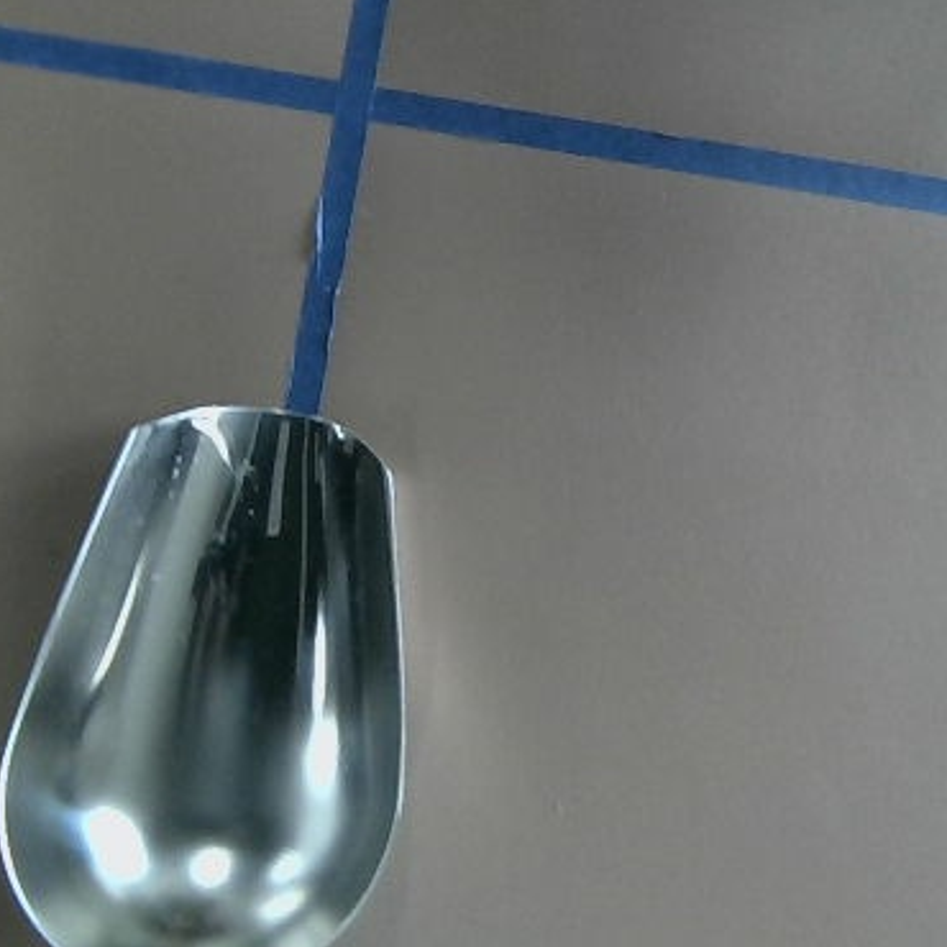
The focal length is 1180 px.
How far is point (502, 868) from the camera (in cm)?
33.3
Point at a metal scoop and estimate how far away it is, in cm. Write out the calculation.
Location: (200, 774)
Endpoints: (26, 695), (393, 825)
Size in the image = sqrt((393 - 26)^2 + (825 - 695)^2) = 389 px
Physical size ≈ 9.8 cm
Distance from the camera = focal length * physical size / size in the image = 1180 * 9.8 / 389 = 29.7 cm
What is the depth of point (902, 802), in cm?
33.4
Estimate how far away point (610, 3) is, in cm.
33.6
